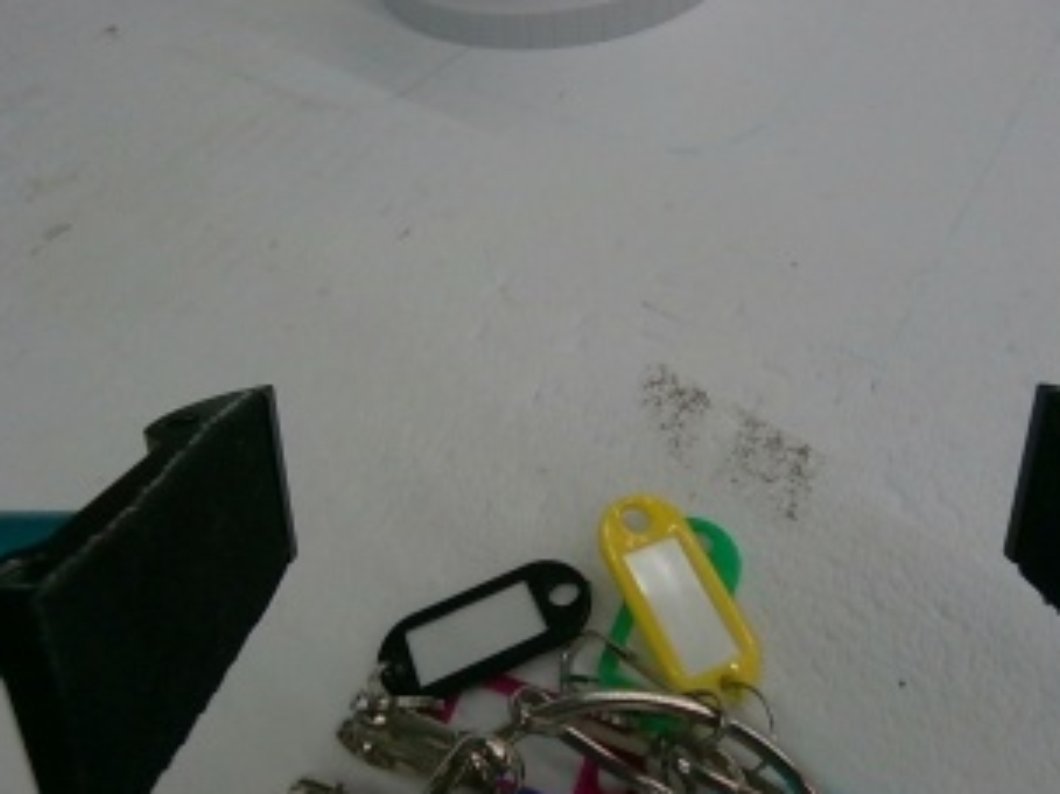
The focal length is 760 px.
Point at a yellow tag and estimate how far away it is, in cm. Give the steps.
Pixel: (676, 599)
Opposite edges: (627, 497), (725, 694)
Apparent size = √((725 − 627)² + (694 − 497)²) = 220 px
True size ≈ 4.5 cm
Depth = focal length × true size / apparent size = 760 × 4.5 / 220 = 15.5 cm
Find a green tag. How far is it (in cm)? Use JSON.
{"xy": [715, 540], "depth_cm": 17.2}
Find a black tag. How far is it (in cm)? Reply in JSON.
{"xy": [481, 631], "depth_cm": 16.2}
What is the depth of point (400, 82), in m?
0.302
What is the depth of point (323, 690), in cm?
16.2
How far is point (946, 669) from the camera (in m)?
0.153
